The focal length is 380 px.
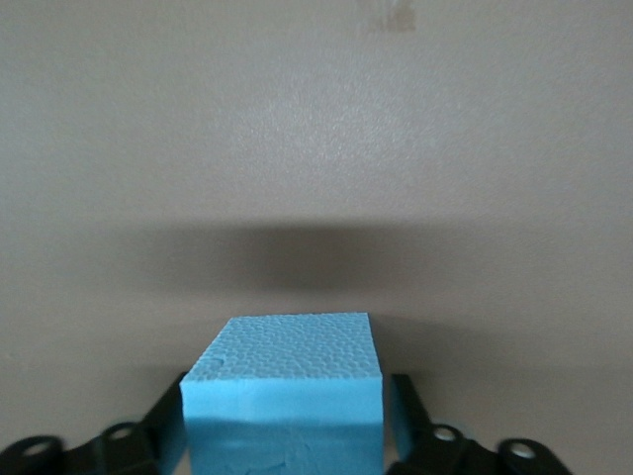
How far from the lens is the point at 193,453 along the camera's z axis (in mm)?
113

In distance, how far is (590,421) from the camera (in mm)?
165

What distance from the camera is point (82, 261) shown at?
16.0 centimetres

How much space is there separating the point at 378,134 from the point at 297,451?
11.3 centimetres

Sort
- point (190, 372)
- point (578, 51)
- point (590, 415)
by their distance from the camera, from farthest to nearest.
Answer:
point (590, 415) → point (578, 51) → point (190, 372)

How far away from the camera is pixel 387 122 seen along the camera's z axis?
0.482ft

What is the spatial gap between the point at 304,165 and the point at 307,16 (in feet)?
0.180

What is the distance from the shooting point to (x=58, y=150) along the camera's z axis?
0.152 meters

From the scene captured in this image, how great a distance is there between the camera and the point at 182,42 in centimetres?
14.4

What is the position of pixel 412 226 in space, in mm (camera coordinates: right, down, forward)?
(37, -6, 153)

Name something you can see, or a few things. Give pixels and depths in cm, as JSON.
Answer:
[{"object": "blue block", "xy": [284, 391], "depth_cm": 11.0}]

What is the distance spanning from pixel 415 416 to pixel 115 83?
0.162 meters

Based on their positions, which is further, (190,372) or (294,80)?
(294,80)

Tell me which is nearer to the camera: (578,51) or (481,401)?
(578,51)

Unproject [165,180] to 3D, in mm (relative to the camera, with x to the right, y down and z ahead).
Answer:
(-62, -25, 153)

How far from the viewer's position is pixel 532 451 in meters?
0.098

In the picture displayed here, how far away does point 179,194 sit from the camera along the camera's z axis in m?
0.154

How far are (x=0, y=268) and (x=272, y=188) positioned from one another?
12.2cm
